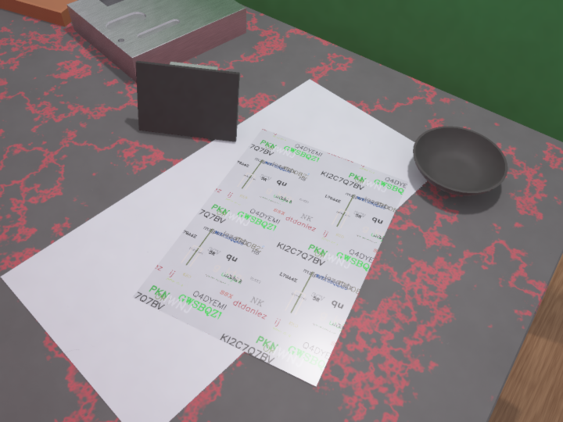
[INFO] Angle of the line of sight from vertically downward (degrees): 39
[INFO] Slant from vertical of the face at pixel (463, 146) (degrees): 48
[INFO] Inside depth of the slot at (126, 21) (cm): 0.4
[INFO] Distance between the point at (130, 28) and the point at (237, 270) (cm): 43.6
